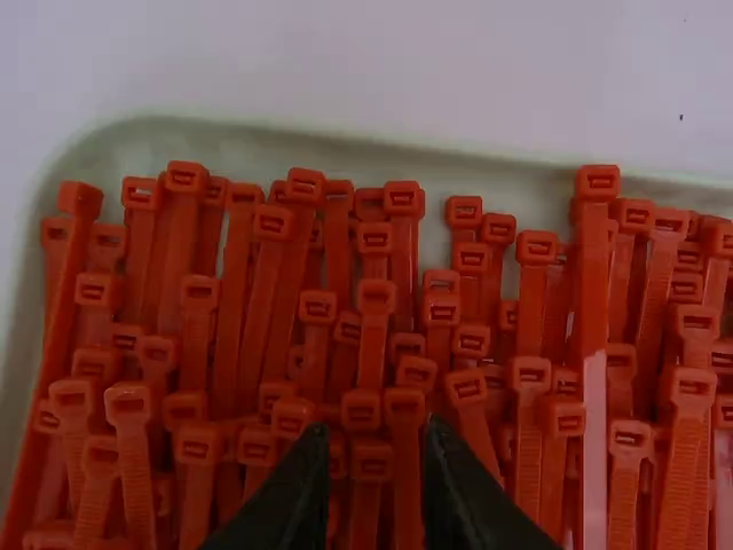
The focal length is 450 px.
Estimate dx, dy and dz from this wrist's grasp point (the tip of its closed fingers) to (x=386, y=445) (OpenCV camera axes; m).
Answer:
(0.002, 0.004, 0.009)

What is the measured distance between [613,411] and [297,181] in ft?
0.31

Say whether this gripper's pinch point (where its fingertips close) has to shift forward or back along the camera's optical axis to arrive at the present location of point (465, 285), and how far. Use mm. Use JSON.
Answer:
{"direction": "forward", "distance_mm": 21}

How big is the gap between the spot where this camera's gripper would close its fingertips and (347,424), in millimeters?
11

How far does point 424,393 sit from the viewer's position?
4.14 inches

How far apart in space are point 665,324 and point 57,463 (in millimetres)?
154

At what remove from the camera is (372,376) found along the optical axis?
0.11 metres

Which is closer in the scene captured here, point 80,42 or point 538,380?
point 538,380

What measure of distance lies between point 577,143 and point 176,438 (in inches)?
5.12

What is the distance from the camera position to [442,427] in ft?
0.28

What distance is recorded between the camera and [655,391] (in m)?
0.11

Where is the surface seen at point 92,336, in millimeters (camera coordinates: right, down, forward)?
(-70, 14, 109)

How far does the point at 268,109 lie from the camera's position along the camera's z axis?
0.412 ft

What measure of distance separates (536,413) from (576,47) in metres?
0.11

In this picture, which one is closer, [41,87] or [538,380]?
[538,380]

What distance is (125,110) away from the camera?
11.6cm

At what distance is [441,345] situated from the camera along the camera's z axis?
0.11 metres

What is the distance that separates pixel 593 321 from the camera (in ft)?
0.35

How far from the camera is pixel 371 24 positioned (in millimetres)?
130

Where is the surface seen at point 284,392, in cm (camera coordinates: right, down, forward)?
(-2.2, 2.7, 10.7)

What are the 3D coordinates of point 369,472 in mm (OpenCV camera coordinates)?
(-2, 44, 103)

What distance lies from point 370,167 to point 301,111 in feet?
0.09

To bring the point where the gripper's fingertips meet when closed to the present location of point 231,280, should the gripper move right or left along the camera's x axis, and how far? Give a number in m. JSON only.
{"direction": "left", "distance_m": 0.037}

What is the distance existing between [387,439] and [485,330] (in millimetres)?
35
